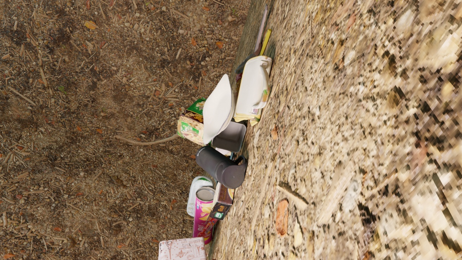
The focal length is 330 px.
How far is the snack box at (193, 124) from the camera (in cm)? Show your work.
Edges: (203, 97), (201, 145)
Physical span parallel to the image plane ≈ 15.2 cm
Apparent span = √((203 − 201)² + (145 − 97)²) = 48 px
Depth = focal length × physical span ÷ apparent span = 330 × 15.2 ÷ 48 = 104.5 cm
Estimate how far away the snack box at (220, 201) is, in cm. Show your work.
Edges: (224, 185), (216, 219)
Physical span parallel to the image plane ≈ 9.9 cm
Apparent span = √((224 − 216)² + (219 − 185)²) = 35 px
Depth = focal length × physical span ÷ apparent span = 330 × 9.9 ÷ 35 = 93.3 cm
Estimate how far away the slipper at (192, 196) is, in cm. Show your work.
Edges: (209, 178), (187, 213)
Physical span parallel to the image plane ≈ 15.0 cm
Apparent span = √((209 − 187)² + (213 − 178)²) = 41 px
Depth = focal length × physical span ÷ apparent span = 330 × 15.0 ÷ 41 = 120.7 cm
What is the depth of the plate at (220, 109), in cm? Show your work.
Edges: (226, 74), (204, 144)
Physical span parallel to the image plane ≈ 20.1 cm
Apparent span = √((226 − 204)² + (144 − 74)²) = 73 px
Depth = focal length × physical span ÷ apparent span = 330 × 20.1 ÷ 73 = 90.9 cm
